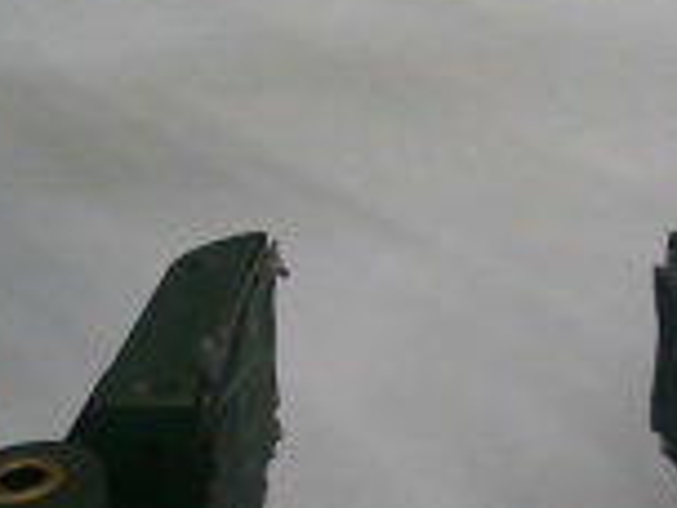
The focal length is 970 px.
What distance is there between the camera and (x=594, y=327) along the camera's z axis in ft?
0.700

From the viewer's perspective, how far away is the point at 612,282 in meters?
0.225

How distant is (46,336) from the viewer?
0.229 m

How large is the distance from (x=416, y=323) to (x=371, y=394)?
23mm

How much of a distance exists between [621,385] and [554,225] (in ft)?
0.182

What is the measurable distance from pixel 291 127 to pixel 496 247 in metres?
0.082

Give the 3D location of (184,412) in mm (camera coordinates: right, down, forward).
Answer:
(-11, 12, 73)

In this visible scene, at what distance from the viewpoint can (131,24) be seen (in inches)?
13.66

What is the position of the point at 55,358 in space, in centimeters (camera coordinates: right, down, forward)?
(-6.4, 2.4, 22.3)

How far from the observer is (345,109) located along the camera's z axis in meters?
0.294

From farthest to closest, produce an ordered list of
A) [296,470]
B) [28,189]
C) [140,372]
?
[28,189], [296,470], [140,372]

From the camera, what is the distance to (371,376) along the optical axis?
0.209m

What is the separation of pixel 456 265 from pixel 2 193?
0.130 metres

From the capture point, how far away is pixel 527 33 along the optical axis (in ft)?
1.050

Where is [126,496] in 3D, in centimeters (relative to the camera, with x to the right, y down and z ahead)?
(-1.6, 1.8, 7.4)

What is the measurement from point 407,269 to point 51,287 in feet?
0.288

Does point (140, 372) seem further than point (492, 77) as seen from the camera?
No

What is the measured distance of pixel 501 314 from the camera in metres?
0.220

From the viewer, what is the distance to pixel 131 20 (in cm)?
34.9

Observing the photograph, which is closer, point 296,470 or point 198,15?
point 296,470

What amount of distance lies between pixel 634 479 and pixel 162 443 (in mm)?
133

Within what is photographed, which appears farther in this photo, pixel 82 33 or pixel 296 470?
pixel 82 33

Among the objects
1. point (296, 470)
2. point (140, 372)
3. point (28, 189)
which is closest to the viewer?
point (140, 372)
